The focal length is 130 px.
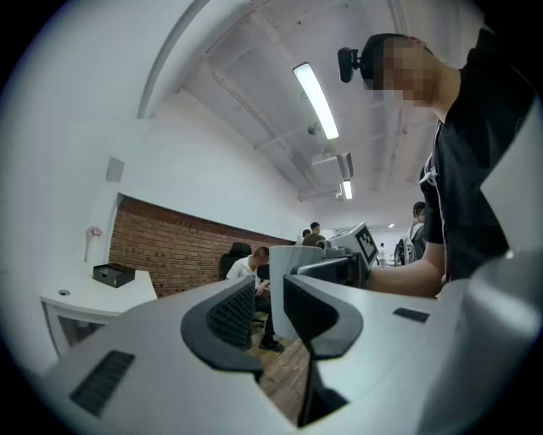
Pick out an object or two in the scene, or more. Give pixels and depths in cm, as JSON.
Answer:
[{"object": "strip light", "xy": [316, 101], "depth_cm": 119.7}]

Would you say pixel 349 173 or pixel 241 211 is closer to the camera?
pixel 241 211

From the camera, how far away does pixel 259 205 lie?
2.330 m

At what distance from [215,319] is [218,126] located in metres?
2.305

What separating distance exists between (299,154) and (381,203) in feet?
11.072

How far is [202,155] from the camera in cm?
145.9

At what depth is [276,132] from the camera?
81.76 inches

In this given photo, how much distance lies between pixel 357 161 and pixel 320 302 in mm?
3653

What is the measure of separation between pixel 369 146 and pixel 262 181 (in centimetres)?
247.2

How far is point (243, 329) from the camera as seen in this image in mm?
87

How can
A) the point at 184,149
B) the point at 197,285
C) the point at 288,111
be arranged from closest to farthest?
the point at 184,149 < the point at 197,285 < the point at 288,111

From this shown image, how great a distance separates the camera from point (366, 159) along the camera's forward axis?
2551 mm

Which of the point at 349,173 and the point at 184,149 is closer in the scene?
the point at 184,149

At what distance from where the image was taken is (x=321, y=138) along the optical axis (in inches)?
85.49

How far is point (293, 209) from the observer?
349.1 centimetres

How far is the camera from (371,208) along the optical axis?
3725mm

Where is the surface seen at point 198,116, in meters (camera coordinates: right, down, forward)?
(-1.016, -1.391, 1.365)

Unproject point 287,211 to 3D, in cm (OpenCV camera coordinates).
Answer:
(39.7, -14.6, 318.5)
